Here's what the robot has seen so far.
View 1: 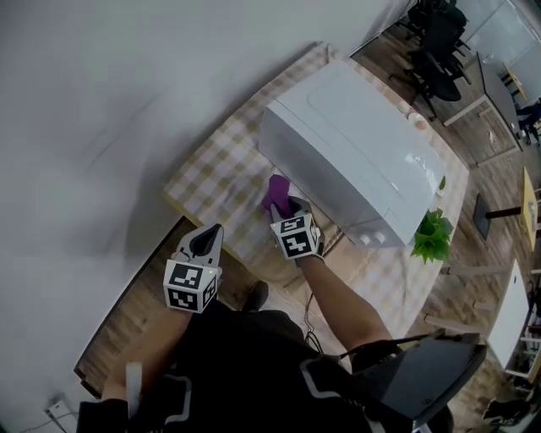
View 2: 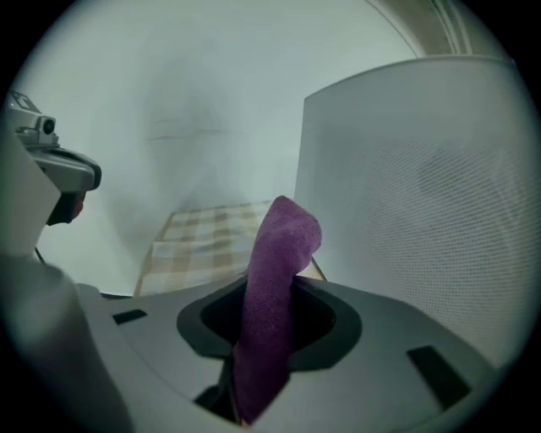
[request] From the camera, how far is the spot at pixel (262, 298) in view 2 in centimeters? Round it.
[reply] around 7 cm
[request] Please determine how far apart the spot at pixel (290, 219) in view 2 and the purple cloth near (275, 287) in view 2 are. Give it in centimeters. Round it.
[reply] around 6 cm
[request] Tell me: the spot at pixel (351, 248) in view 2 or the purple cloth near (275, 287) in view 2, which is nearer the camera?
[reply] the purple cloth near (275, 287) in view 2
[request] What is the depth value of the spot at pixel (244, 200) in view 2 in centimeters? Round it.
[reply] around 50 cm
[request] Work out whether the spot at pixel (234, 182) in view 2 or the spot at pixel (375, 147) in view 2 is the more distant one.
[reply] the spot at pixel (234, 182) in view 2
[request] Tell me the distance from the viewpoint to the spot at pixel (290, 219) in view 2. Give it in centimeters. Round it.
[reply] around 11 cm
